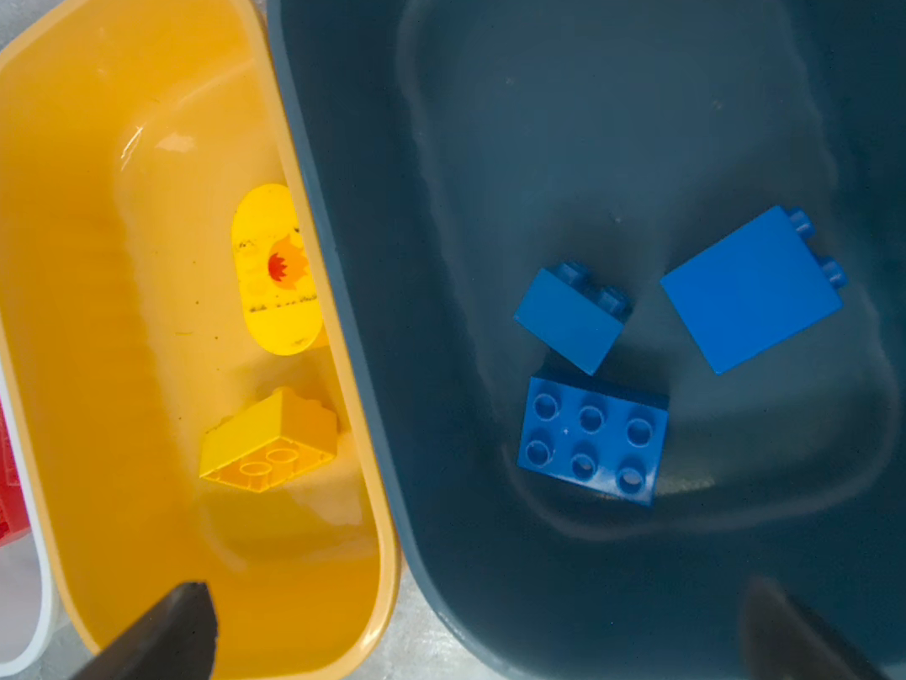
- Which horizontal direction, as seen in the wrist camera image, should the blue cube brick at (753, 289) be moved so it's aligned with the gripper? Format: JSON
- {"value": "left"}
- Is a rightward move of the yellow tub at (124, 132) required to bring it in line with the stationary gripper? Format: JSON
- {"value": true}
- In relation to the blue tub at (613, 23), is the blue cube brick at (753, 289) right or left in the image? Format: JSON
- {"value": "right"}
